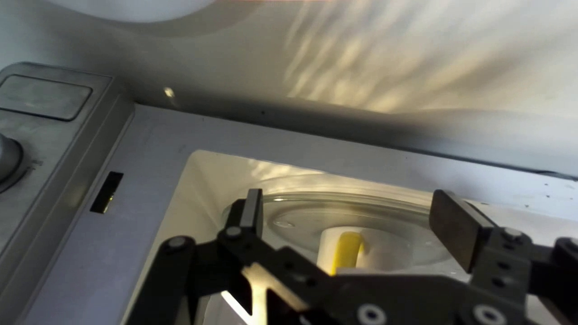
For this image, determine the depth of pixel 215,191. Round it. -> 26 centimetres.
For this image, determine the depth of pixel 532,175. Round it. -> 20 centimetres.
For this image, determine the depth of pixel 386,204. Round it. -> 21 centimetres.
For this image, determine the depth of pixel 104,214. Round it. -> 19 centimetres.
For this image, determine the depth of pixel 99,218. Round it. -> 19 centimetres.
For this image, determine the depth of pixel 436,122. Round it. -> 20 centimetres.
